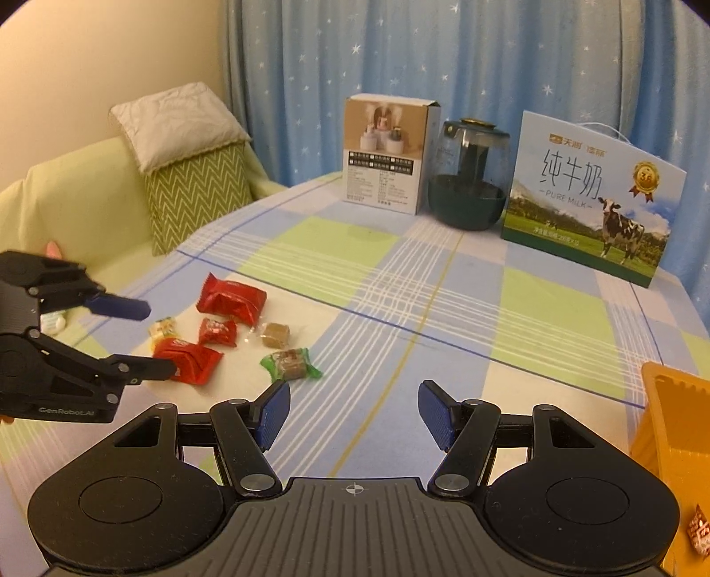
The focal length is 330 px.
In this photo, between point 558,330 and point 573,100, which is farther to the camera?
point 573,100

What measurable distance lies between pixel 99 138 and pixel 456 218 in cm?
133.6

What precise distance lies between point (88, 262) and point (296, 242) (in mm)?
1076

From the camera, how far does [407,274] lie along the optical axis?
378mm

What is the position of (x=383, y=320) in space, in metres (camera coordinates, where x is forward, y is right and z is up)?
(0.315, 0.029, -0.013)

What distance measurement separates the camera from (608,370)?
255 millimetres

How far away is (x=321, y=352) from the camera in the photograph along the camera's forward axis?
28.1 centimetres

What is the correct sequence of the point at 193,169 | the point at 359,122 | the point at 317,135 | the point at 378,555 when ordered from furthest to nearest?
the point at 317,135, the point at 193,169, the point at 359,122, the point at 378,555

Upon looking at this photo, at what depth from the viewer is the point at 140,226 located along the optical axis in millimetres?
1061

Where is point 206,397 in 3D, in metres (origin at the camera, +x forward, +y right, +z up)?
(0.238, -0.115, -0.071)

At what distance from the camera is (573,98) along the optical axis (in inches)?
16.64

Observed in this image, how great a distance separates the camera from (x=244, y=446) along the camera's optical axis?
0.230 ft

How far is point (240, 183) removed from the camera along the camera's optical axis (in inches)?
44.15

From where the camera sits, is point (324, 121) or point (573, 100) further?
point (324, 121)

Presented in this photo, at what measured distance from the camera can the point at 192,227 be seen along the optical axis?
1.039 m

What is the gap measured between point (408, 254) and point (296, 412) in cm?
25.7

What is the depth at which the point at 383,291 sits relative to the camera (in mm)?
350

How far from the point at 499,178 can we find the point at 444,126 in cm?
11.1

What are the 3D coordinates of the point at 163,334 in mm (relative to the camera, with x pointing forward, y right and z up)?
(277, -177, -26)

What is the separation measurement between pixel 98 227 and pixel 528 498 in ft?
4.435

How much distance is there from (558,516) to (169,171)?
1.215 m

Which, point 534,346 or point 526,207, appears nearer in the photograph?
point 534,346

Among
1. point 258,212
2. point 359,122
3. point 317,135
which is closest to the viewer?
point 359,122
